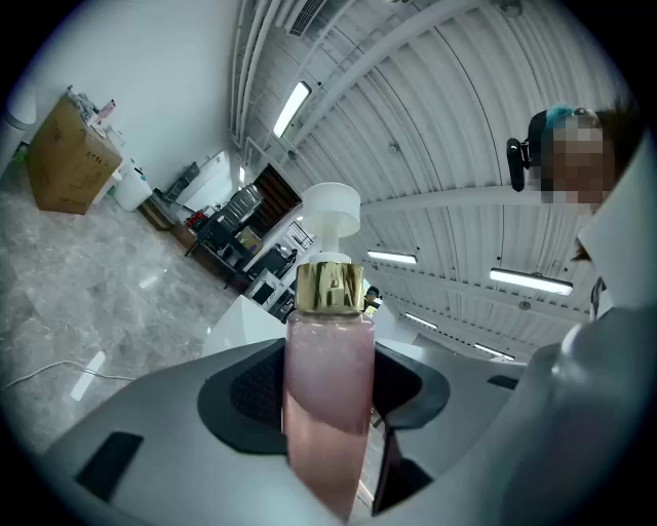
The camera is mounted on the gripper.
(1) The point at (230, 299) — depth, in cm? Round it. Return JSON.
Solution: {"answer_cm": 237}
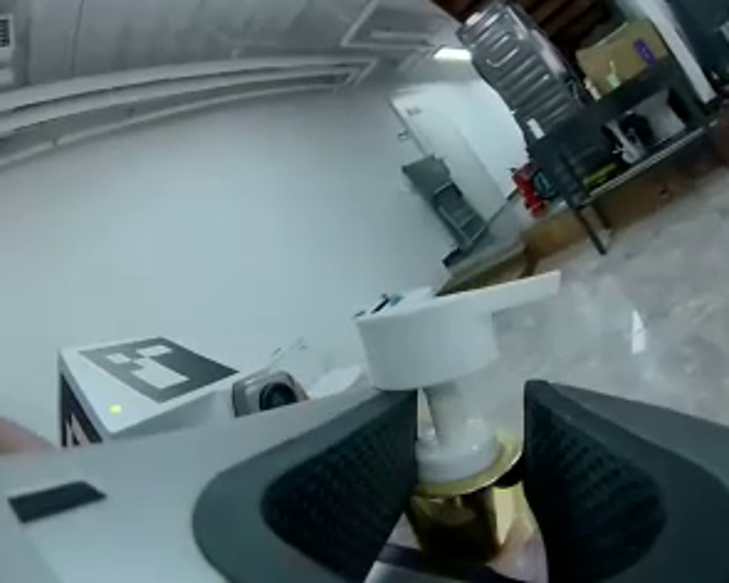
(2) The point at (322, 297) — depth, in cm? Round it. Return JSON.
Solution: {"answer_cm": 278}
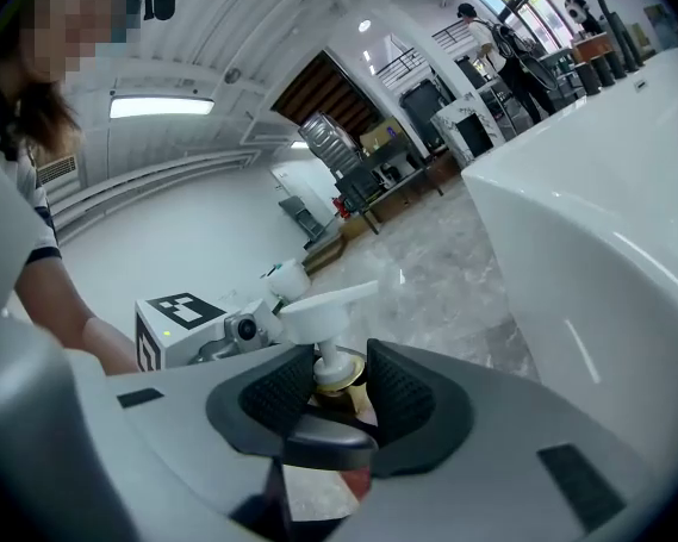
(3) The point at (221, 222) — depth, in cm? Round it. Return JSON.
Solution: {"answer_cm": 237}
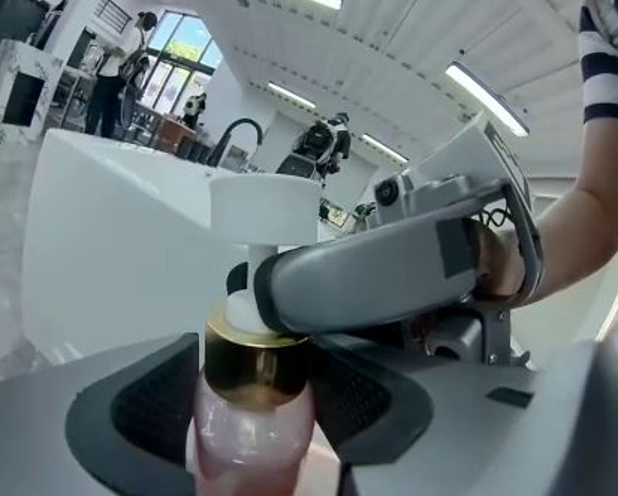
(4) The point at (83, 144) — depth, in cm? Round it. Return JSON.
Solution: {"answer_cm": 22}
